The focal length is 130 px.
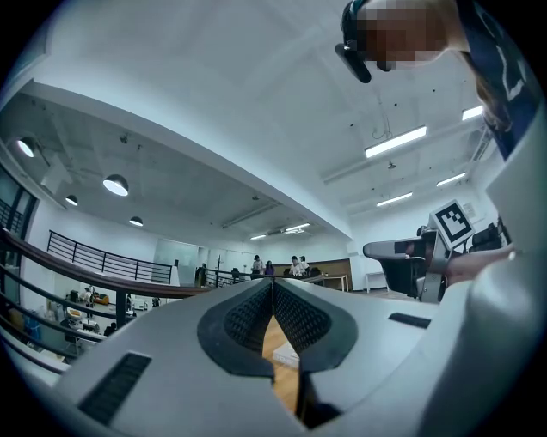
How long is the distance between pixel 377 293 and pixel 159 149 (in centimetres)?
845.8

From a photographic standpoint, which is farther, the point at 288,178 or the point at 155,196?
the point at 155,196

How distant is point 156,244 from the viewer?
5.266 metres

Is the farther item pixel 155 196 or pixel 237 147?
pixel 155 196

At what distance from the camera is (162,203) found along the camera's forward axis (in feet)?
16.498

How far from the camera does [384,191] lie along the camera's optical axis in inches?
159.28

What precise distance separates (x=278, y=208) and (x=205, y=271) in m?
5.635

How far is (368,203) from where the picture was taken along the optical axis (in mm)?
4781

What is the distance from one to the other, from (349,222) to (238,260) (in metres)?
6.499

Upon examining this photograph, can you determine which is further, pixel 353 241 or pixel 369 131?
pixel 353 241

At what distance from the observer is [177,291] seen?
70.5 cm

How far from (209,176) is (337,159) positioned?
385.3cm

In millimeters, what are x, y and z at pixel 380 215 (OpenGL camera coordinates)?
(4620, 144, -4684)

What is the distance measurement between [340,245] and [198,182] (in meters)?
6.477

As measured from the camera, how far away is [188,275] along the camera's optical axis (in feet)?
20.334

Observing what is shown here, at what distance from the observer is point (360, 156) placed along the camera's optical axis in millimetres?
2967

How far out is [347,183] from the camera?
3.859 m

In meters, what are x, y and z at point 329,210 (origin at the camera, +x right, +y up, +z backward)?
(1.568, 0.215, -3.443)

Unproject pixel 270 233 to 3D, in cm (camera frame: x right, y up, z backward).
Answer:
(-16.5, -80.7, -709.4)

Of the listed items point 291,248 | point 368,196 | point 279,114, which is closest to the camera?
point 279,114

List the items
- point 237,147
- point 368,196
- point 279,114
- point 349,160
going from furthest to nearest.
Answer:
point 368,196 → point 349,160 → point 279,114 → point 237,147

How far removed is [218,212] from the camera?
6069 mm

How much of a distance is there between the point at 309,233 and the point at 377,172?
422.1 centimetres
